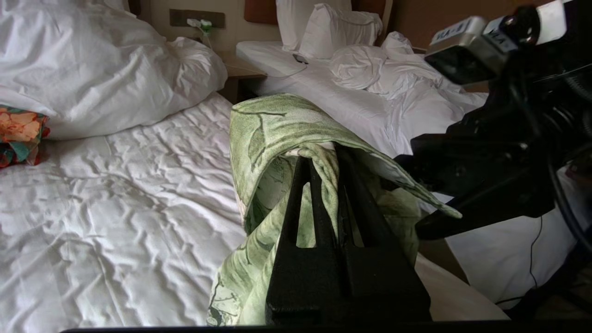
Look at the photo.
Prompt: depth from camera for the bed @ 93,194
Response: Approximately 0.650 m

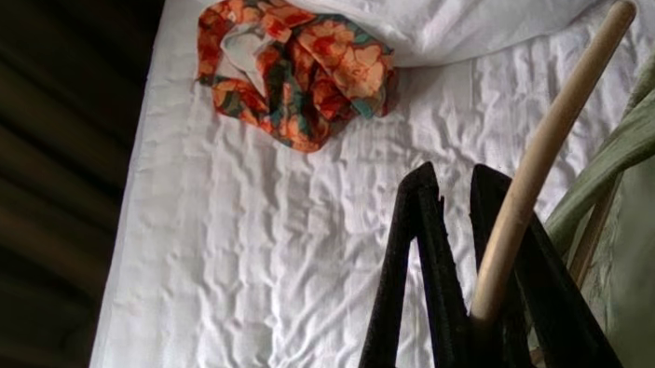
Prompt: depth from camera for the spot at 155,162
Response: Approximately 1.204 m

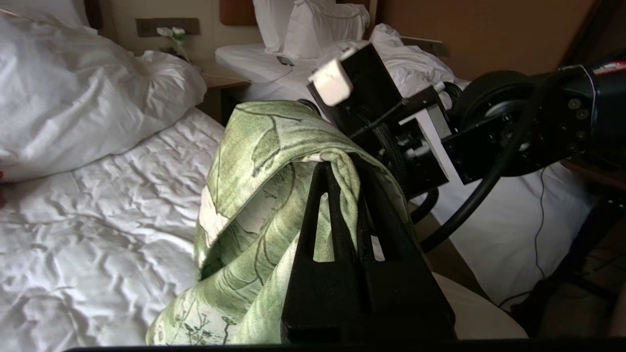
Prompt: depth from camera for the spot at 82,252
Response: Approximately 0.603 m

